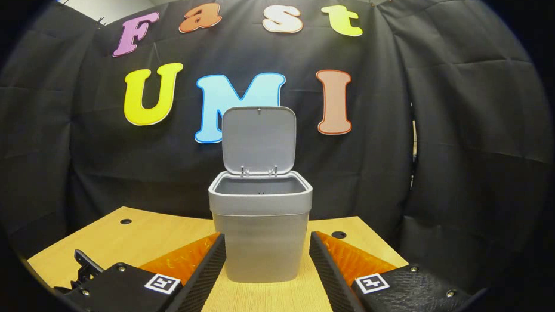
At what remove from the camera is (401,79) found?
65.4cm

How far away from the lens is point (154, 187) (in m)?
0.695

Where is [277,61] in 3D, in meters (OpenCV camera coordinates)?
(0.003, -0.439, 0.684)

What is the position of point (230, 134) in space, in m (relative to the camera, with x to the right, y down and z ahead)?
(-0.121, -0.062, 0.469)

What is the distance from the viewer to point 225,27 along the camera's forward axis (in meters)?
0.651

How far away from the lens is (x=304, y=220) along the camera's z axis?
0.323 m

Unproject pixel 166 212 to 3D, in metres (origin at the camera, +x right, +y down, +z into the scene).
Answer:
(-0.504, 0.293, 0.720)

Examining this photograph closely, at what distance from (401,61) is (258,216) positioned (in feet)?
3.060

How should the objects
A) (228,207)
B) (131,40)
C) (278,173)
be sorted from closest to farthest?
(228,207)
(278,173)
(131,40)

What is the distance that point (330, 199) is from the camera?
0.794 m

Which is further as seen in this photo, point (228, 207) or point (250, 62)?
point (250, 62)

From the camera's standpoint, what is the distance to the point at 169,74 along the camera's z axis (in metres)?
0.638

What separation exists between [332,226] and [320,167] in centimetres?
27.8

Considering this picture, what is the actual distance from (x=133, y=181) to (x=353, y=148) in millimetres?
1008

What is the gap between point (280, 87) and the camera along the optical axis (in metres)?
0.690

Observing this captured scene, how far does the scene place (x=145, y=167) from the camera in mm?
677

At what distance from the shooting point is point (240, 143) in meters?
0.480

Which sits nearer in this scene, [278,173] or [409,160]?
[278,173]

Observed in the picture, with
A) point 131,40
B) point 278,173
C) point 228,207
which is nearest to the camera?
point 228,207

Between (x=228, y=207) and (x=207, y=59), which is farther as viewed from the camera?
(x=207, y=59)

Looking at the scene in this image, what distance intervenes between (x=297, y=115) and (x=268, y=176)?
0.339 metres

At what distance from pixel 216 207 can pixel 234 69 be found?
2.038 feet

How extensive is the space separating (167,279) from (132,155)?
2.754 ft
